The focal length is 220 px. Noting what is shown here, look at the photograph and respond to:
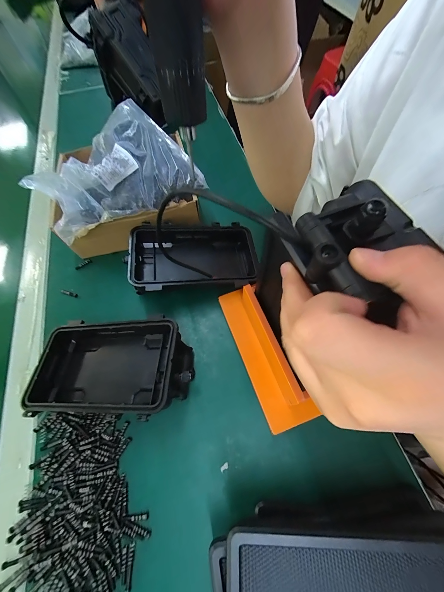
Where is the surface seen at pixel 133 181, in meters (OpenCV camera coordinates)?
(-0.123, -0.160, 0.321)

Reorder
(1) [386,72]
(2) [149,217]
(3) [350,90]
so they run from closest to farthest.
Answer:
(1) [386,72] < (3) [350,90] < (2) [149,217]

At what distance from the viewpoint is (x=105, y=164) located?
0.289 meters

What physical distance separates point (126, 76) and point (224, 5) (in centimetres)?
50.7

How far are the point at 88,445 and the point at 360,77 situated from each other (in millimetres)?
452

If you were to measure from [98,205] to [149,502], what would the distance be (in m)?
0.356

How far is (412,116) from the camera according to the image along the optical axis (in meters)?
0.174

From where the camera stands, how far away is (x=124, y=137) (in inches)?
12.73

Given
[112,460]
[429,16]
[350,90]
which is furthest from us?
[112,460]

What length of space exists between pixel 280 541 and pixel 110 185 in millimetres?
405

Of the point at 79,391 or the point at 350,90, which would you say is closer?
the point at 350,90

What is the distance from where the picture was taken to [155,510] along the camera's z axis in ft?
0.714

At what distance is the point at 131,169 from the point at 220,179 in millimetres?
138

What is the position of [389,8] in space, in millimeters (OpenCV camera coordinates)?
(474, -809, 650)

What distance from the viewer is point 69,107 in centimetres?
68.0

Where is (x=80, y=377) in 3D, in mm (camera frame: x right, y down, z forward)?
(-174, 102, 273)

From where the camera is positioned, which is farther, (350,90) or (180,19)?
(350,90)

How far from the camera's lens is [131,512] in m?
0.217

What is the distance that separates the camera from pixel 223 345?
29.3 cm

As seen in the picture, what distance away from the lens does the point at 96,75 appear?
0.699 metres

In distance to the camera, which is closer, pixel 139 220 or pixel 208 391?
pixel 208 391

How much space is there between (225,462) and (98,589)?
147 mm

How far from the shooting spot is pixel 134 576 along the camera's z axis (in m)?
0.195
